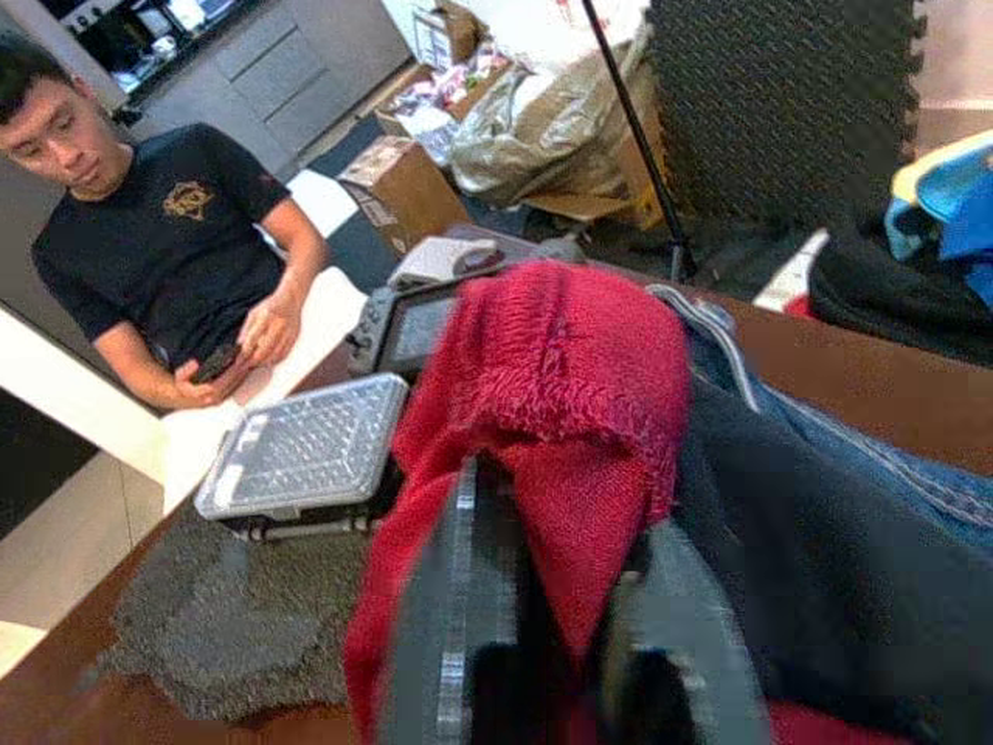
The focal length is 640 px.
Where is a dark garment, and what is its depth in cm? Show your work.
Location: (166, 256)
Edges: (77, 322), (268, 173)
Span in pixels = √((268 − 77)² + (322 − 173)²) = 242 px
True span ≈ 42.9 cm
Depth = focal length × true span / span in pixels = 640 × 42.9 / 242 = 113.5 cm
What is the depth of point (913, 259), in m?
0.47
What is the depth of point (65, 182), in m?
1.02
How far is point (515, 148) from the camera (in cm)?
142.2
